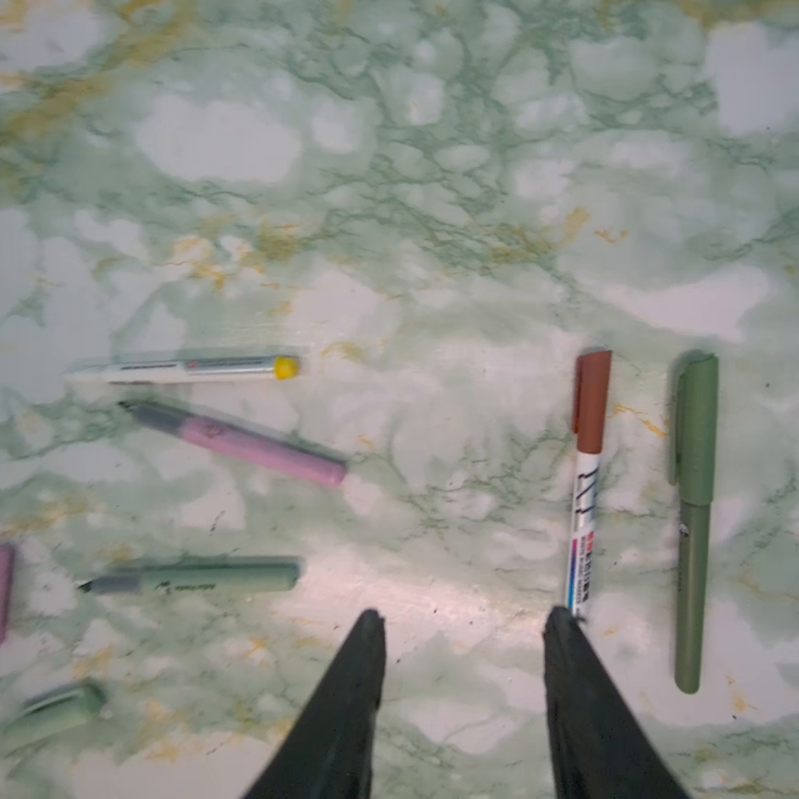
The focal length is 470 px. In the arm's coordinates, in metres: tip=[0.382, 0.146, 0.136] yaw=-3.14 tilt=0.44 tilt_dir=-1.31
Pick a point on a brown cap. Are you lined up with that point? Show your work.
Brown cap: pixel (594, 363)
Spot straight below the gripper: (483, 475)
Offset right in the picture ~ 0.045 m
Offset up in the picture ~ 0.048 m
Picture right, in the arm's axes = (cos(yaw), sin(yaw)) = (cos(-3.14), sin(-3.14)) = (-1.000, -0.002)
Picture up, in the arm's axes = (-sin(yaw), cos(yaw)) = (0.002, -1.000)
Move = offset right * picture right + offset up * picture up = 0.045 * (-1.000, -0.002) + 0.048 * (0.002, -1.000) = (-0.045, -0.048) m
New position = tip + move = (0.382, 0.146) + (-0.045, -0.048) = (0.337, 0.098) m
Distance to move = sqrt((-0.045)**2 + (-0.048)**2) = 0.066 m
Lined up (within 0.02 m)? 0.066 >= 0.02, so no
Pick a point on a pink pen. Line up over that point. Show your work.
Pink pen: pixel (200, 431)
Spot straight below the gripper: (483, 475)
Offset right in the picture ~ -0.138 m
Offset up in the picture ~ 0.015 m
Picture right, in the arm's axes = (cos(yaw), sin(yaw)) = (cos(-3.14), sin(-3.14)) = (-1.000, -0.002)
Picture up, in the arm's axes = (-sin(yaw), cos(yaw)) = (0.002, -1.000)
Move = offset right * picture right + offset up * picture up = -0.138 * (-1.000, -0.002) + 0.015 * (0.002, -1.000) = (0.138, -0.015) m
New position = tip + move = (0.382, 0.146) + (0.138, -0.015) = (0.520, 0.131) m
Distance to move = sqrt(0.138**2 + (-0.015)**2) = 0.139 m
Lined up to begin with (within 0.02 m)? 0.139 >= 0.02, so no
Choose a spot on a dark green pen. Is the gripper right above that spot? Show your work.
Dark green pen: pixel (698, 381)
Spot straight below the gripper: (483, 475)
Offset right in the picture ~ 0.085 m
Offset up in the picture ~ 0.042 m
Picture right, in the arm's axes = (cos(yaw), sin(yaw)) = (cos(-3.14), sin(-3.14)) = (-1.000, -0.002)
Picture up, in the arm's axes = (-sin(yaw), cos(yaw)) = (0.002, -1.000)
Move = offset right * picture right + offset up * picture up = 0.085 * (-1.000, -0.002) + 0.042 * (0.002, -1.000) = (-0.085, -0.042) m
New position = tip + move = (0.382, 0.146) + (-0.085, -0.042) = (0.297, 0.104) m
Distance to move = sqrt((-0.085)**2 + (-0.042)**2) = 0.095 m
Lined up (within 0.02 m)? 0.095 >= 0.02, so no
